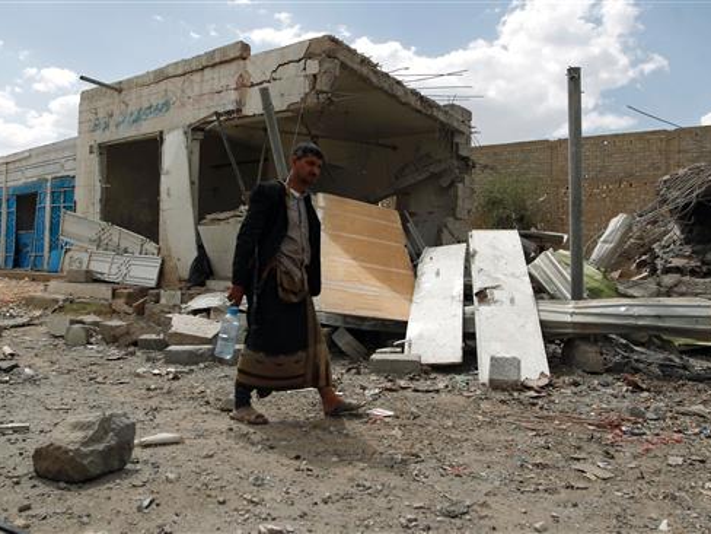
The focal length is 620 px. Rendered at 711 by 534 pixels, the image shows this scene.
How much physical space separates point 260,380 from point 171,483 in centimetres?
91

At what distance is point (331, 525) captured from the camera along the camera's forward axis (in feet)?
7.33

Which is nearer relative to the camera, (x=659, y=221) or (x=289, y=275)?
(x=289, y=275)

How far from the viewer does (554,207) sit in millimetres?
19733

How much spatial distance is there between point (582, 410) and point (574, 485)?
1.22m

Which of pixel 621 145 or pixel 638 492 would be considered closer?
pixel 638 492

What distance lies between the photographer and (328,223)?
6.74m

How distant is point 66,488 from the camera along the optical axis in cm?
248

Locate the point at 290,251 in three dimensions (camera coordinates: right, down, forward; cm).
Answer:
(-36, -8, 341)

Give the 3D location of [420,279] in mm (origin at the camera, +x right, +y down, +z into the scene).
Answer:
(643, 123, 6208)

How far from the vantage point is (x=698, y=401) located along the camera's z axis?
405 centimetres

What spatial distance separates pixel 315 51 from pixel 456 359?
4.75 metres

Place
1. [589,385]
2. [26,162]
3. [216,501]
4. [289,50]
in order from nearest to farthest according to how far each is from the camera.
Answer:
[216,501], [589,385], [289,50], [26,162]

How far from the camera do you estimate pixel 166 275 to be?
31.3 ft

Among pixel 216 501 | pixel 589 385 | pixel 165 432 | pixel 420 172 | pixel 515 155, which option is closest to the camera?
pixel 216 501

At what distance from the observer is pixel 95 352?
5.83m

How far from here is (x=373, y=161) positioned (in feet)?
39.6

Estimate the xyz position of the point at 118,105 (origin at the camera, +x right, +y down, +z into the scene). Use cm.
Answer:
(-400, -272, 1052)

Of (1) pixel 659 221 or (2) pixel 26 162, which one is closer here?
(1) pixel 659 221

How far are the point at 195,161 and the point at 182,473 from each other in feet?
24.1

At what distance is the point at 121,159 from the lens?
11384 mm

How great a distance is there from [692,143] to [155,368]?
1735 cm

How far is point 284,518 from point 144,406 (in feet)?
6.15
